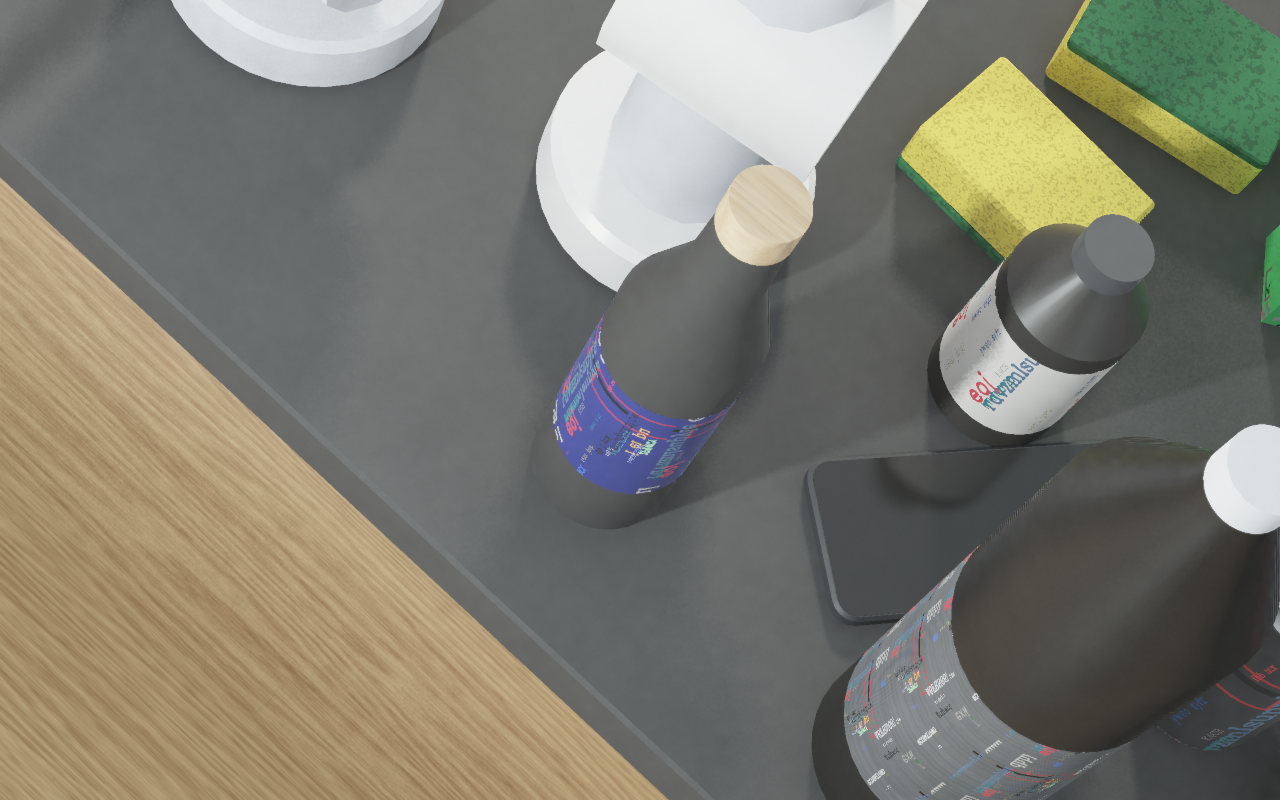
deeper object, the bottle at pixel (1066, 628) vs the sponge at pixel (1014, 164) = sponge
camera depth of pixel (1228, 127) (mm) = 1220
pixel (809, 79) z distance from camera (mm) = 996
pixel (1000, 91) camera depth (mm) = 1193
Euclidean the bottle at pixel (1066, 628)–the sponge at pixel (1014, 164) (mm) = 362
